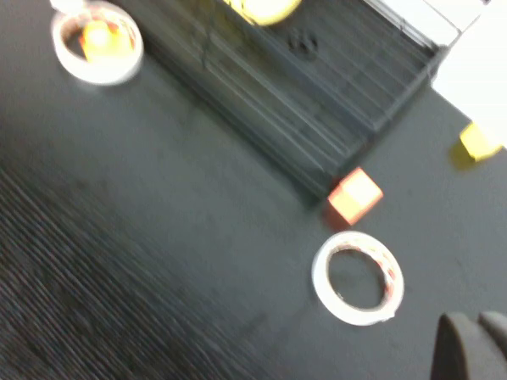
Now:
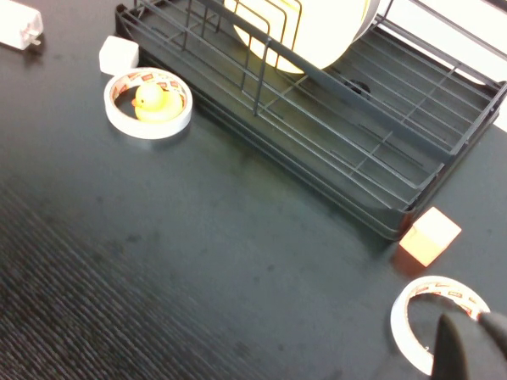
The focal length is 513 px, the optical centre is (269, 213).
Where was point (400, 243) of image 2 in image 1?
[329, 200]
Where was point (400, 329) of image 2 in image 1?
[320, 278]
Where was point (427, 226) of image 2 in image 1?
[352, 188]
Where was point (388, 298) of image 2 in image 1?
[313, 250]
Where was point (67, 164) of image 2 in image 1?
[16, 106]
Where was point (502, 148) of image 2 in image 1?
[433, 111]
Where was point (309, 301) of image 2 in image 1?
[244, 250]
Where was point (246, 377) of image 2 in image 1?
[183, 316]
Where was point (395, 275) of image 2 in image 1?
[322, 229]
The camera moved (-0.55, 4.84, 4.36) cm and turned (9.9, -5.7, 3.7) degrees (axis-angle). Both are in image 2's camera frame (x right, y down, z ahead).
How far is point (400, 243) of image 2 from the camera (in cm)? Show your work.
Match in image 1: (329, 200)
Lens distortion: small
Without the rotation = (329, 200) rotated by (-9.9, 5.7, -3.7) degrees = (384, 284)
Parallax in y = 284 - 243 = 41 px
Pixels from centre = 284 - 213 = 71 px
Depth = (focal length × move down - pixels from centre × move ahead) / parallax = (513 × 4.84 - 71 × 4.36) / 41 = (2482.92 - 309.56) / 41 = 2173.36 / 41 = 53.0 cm
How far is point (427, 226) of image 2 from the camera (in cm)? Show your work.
Match in image 1: (352, 188)
Lens distortion: small
Without the rotation = (352, 188) rotated by (-9.9, 5.7, -3.7) degrees = (407, 270)
Parallax in y = 270 - 226 = 44 px
Pixels from centre = 270 - 213 = 57 px
Depth = (focal length × move down - pixels from centre × move ahead) / parallax = (513 × 4.84 - 57 × 4.36) / 44 = (2482.92 - 248.52) / 44 = 2234.4 / 44 = 50.8 cm
